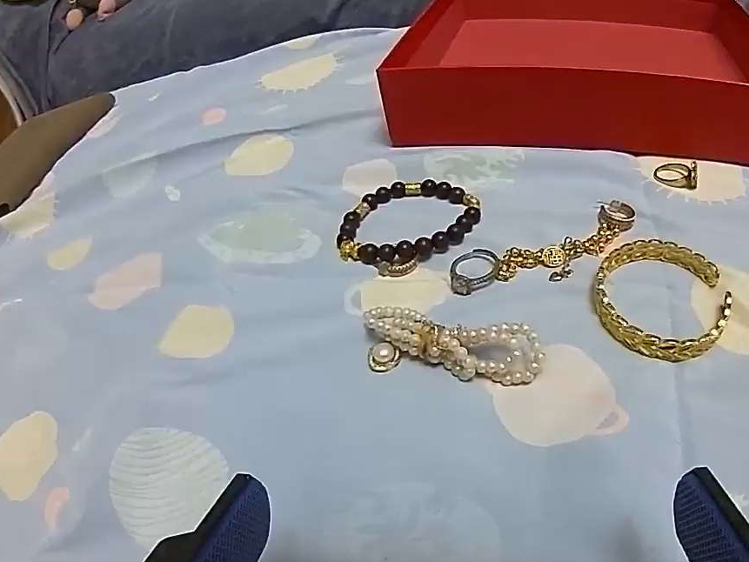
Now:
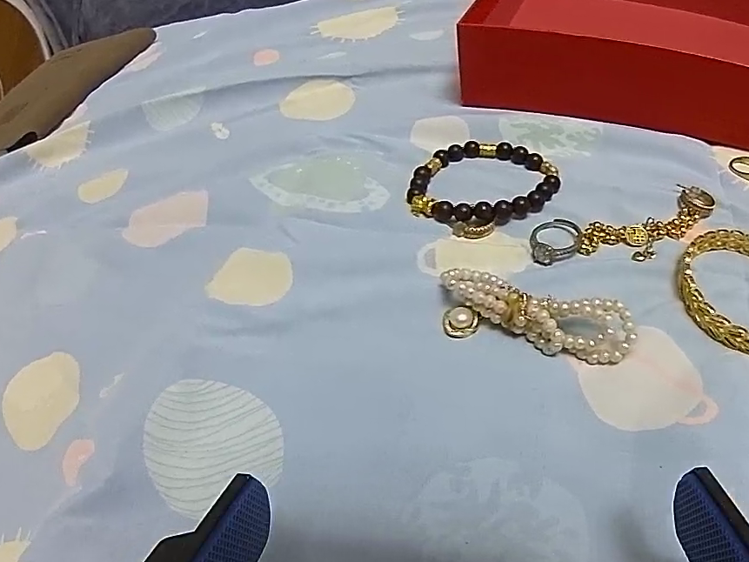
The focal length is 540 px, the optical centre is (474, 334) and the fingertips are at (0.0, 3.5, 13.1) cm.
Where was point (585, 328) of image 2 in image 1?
[498, 352]
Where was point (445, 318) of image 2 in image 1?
[370, 355]
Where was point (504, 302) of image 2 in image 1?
[418, 335]
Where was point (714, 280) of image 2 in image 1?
[632, 291]
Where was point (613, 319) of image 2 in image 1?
[520, 342]
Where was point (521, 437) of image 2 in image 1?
[437, 459]
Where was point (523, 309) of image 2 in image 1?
[435, 340]
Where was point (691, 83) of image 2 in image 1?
[611, 98]
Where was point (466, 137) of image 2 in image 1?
[393, 179]
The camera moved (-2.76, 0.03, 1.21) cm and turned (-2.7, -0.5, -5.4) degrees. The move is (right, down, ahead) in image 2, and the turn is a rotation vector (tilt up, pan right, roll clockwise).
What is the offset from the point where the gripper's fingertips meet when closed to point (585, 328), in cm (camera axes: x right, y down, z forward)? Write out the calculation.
Match in image 1: (498, 352)
Lens distortion: small
Without the rotation = (498, 352) rotated by (2.7, 0.5, 5.4) degrees = (502, 329)
Shift in x = 502 − 585 = -83 px
Pixels from centre = 502 − 474 = 28 px
Depth = (focal length × move right − pixels from centre × move ahead) / shift = (540 × (-2.76) − 28 × 1.21) / (-83) = (-1490.4 − 33.88) / (-83) = -1524.28 / (-83) = 18.4 cm
Right of the camera = (x − centre x) × depth / focal length = (585 − 474) × 18.4 / 540 = 3.8 cm
Down from the camera = (y − centre y) × depth / focal length = (328 − 334) × 18.4 / 540 = -0.2 cm
Offset = (right, down, depth) − fingertips = (3.8, -0.2, 18.4) − (0.0, 3.5, 13.1) = (3.8, -3.7, 5.3) cm
Would closing now pinch that exact spot? no
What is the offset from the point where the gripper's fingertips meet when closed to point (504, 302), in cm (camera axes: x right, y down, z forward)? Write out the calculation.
Match in image 1: (418, 335)
Lens distortion: small
Without the rotation = (418, 335) rotated by (2.7, 0.5, 5.4) degrees = (424, 305)
Shift in x = 424 − 504 = -80 px
Pixels from centre = 424 − 474 = -50 px
Depth = (focal length × move right − pixels from centre × move ahead) / shift = (540 × (-2.76) − (-50) × 1.21) / (-80) = (-1490.4 − (-60.5)) / (-80) = -1429.9 / (-80) = 17.9 cm
Right of the camera = (x − centre x) × depth / focal length = (504 − 474) × 17.9 / 540 = 1.0 cm
Down from the camera = (y − centre y) × depth / focal length = (302 − 334) × 17.9 / 540 = -1.1 cm
Offset = (right, down, depth) − fingertips = (1.0, -1.1, 17.9) − (0.0, 3.5, 13.1) = (1.0, -4.6, 4.8) cm
Would closing now pinch that exact spot? no
